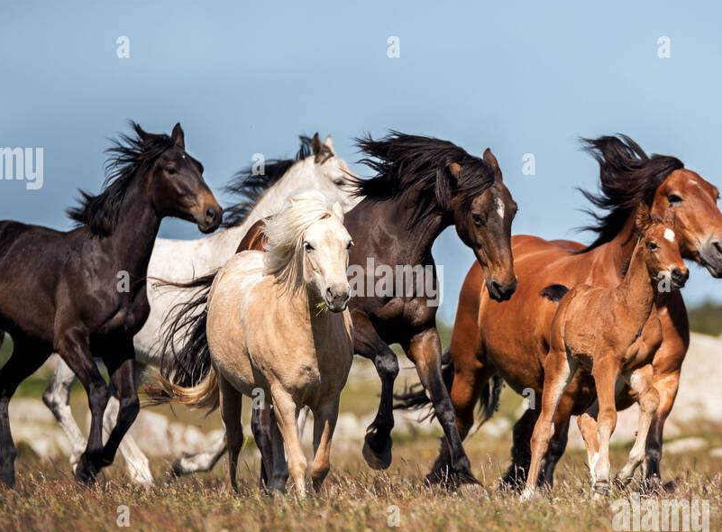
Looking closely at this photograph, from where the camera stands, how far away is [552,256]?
11451 millimetres

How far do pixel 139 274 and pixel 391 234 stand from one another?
6.92ft

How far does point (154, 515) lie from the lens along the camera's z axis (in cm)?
756

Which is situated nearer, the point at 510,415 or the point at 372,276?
the point at 372,276

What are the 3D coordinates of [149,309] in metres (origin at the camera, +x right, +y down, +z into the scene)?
(-1.71, 0.36, 10.47)

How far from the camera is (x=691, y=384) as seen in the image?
2626 cm

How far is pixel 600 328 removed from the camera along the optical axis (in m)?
8.79

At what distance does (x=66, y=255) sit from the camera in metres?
10.4

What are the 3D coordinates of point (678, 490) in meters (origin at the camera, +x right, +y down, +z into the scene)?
(2.31, 1.63, 9.25)

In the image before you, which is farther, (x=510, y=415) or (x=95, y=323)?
(x=510, y=415)

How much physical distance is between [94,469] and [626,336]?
438 cm

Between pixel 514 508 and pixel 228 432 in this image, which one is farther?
pixel 228 432

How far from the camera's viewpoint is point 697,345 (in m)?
27.4

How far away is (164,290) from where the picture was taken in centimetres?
1284

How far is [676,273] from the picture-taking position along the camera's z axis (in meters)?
8.50

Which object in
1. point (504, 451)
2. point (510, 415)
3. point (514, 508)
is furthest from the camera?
point (510, 415)

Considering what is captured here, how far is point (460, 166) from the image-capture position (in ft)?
32.0

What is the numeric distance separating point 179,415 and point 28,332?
47.3 ft

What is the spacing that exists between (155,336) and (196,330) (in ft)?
7.39

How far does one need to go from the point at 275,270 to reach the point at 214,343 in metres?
1.00

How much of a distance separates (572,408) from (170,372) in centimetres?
424

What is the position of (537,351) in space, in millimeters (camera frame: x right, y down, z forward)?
(1413, 680, 10251)

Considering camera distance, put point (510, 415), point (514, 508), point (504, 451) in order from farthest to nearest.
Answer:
point (510, 415) → point (504, 451) → point (514, 508)
